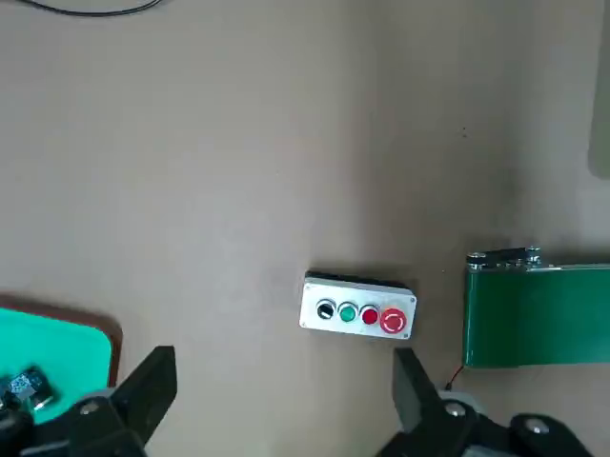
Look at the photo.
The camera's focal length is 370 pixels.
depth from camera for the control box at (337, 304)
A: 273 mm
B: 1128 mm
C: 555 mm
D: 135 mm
C
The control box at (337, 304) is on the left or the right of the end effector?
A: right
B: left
A
